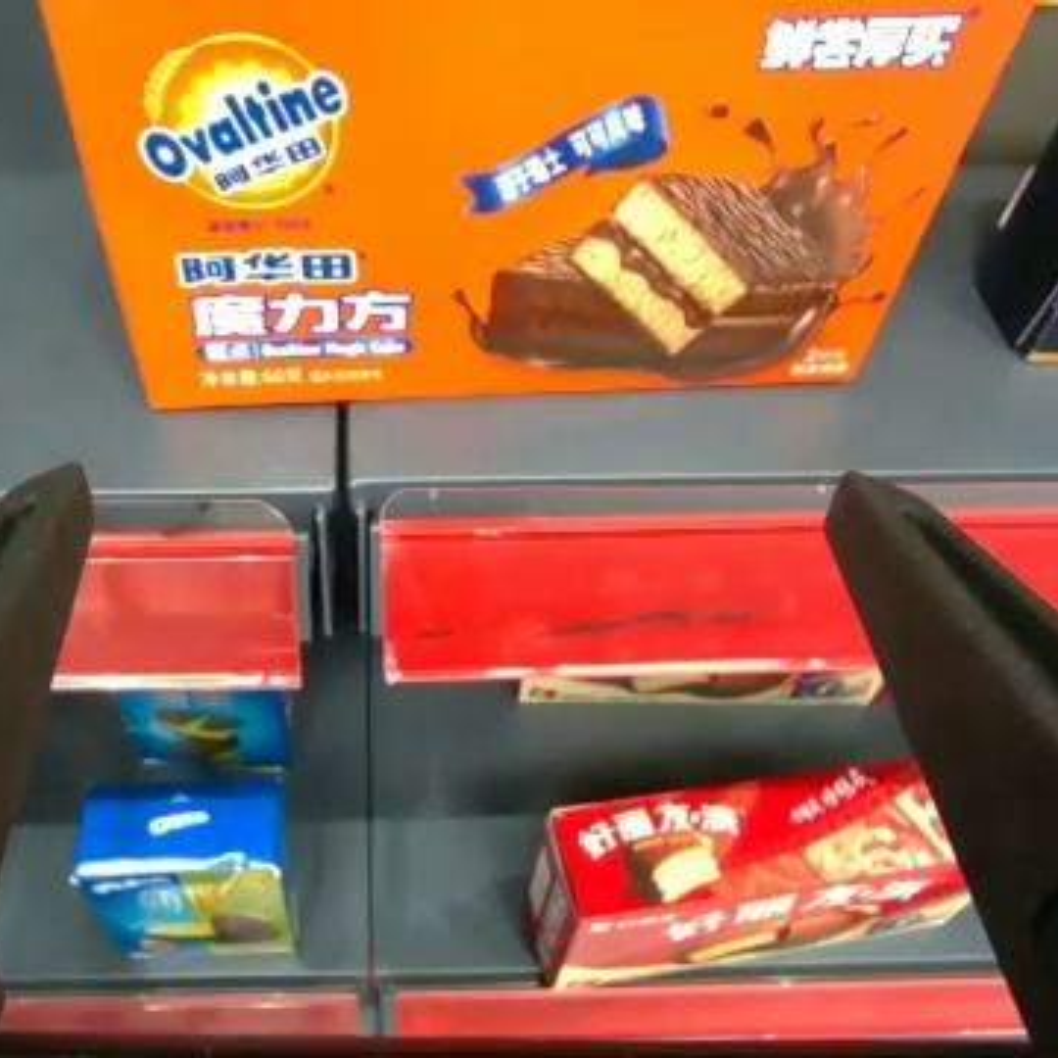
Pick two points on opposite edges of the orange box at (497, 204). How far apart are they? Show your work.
Actual span ≈ 17.6 cm
Edges: (95, 204), (933, 204)
Apparent span = 933 − 95 = 838 px
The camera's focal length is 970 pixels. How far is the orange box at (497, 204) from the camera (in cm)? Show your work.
Distance = focal length × actual span ÷ apparent span = 970 × 17.6 ÷ 838 = 20.4 cm
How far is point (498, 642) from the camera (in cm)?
23.0
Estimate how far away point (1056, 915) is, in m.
0.081
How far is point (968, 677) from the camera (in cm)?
9.4
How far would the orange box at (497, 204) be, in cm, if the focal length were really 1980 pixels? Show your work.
Distance = focal length × actual span ÷ apparent span = 1980 × 17.6 ÷ 838 = 41.6 cm
